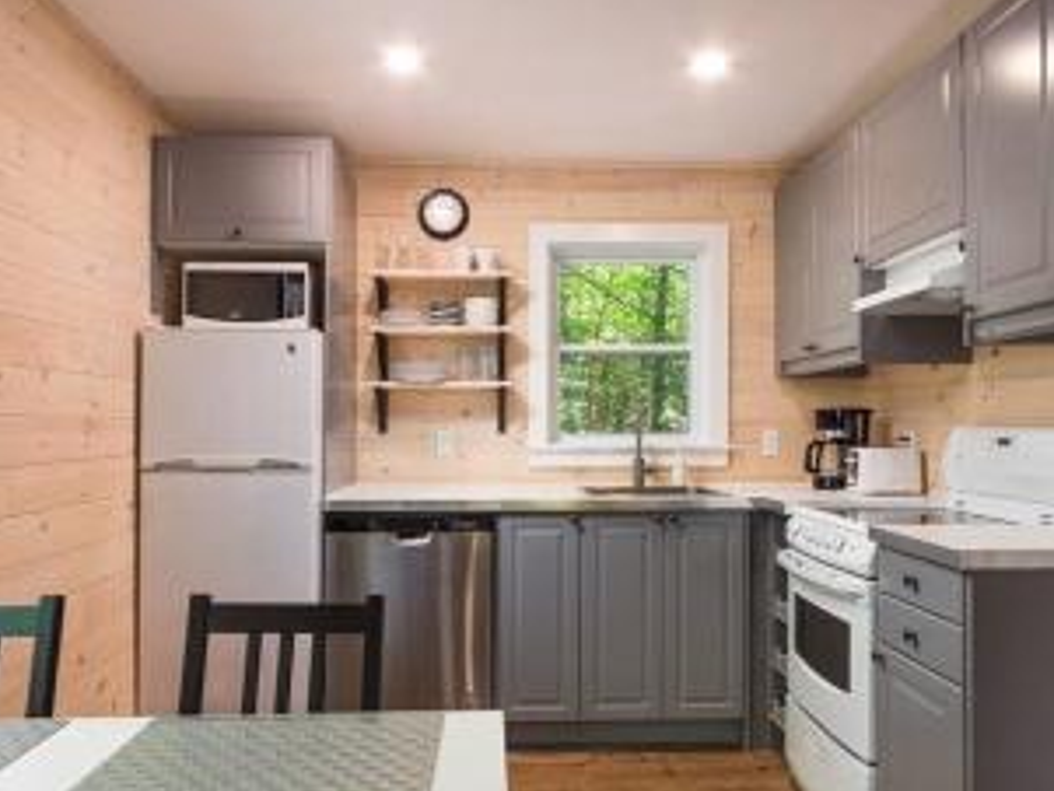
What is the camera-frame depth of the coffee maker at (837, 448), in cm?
394.5
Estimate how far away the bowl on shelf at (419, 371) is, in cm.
416.8
